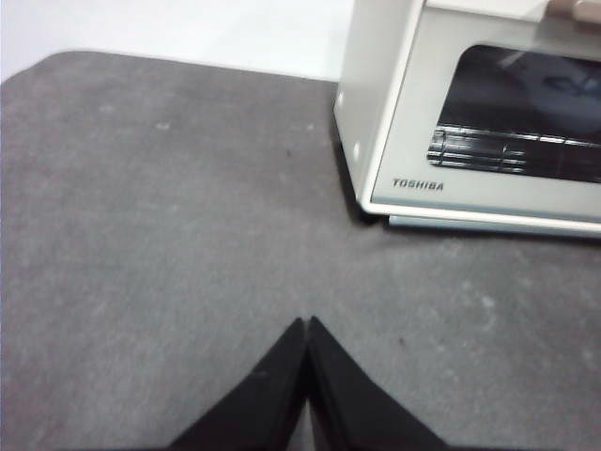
Find the distance between pixel (x=87, y=158) and the camera. (in millimetres)
Answer: 406 mm.
Determine whether pixel (x=245, y=131) is positioned at a distance of less than 1000 mm from the camera. Return a boolean.
Answer: True
nearer the camera? pixel (x=443, y=112) or pixel (x=316, y=216)
Answer: Pixel (x=443, y=112).
Find the depth of pixel (x=272, y=71). (in millimetres)
Answer: 698 mm.
depth of pixel (x=579, y=41)
(in millimetres)
Answer: 274 mm.
Estimate the camera's range to pixel (x=486, y=340). (in millimetres)
Answer: 288 mm.
Q: distance between pixel (x=245, y=131) and pixel (x=272, y=71) in millimetres?
Answer: 234 mm.
